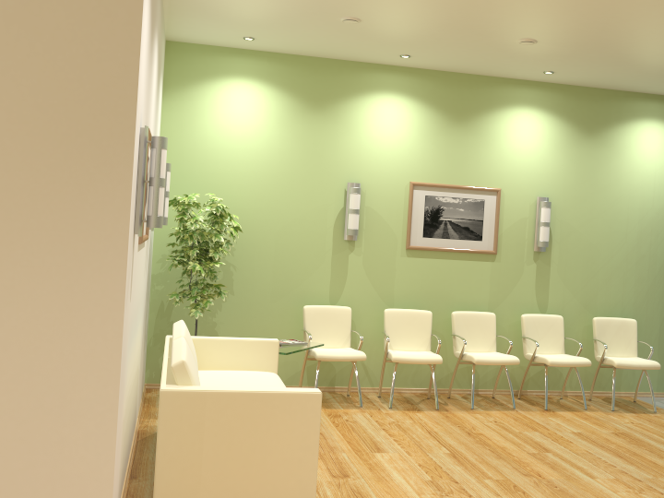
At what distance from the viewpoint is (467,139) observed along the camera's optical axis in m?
8.48

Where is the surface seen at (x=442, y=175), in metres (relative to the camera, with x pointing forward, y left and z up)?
(8.44, -1.15, 0.76)

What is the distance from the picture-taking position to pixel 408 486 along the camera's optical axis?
17.5 ft

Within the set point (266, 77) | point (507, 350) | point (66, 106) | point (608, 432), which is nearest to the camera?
point (66, 106)

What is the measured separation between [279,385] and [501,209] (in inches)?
147

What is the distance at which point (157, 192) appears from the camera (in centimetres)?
432

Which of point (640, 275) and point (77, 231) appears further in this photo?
point (640, 275)

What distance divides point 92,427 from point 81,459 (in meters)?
0.16

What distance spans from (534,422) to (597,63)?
11.1 feet

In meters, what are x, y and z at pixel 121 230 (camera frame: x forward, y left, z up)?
(3.90, 0.99, 0.09)

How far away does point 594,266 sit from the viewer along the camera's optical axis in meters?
8.80

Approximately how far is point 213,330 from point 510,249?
3195mm

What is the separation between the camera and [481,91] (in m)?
8.49

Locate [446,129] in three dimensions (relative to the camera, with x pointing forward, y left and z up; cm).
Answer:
(843, -119, 124)

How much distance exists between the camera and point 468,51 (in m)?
7.43

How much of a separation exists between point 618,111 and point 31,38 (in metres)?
6.74

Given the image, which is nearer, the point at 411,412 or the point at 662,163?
the point at 411,412

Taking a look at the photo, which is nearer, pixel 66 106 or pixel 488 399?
pixel 66 106

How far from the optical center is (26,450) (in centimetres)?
386

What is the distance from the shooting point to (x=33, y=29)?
3791 mm

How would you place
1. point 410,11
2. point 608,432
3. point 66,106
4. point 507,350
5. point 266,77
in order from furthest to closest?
point 507,350
point 266,77
point 608,432
point 410,11
point 66,106

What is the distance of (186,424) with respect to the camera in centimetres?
440

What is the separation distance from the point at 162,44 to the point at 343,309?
9.94ft
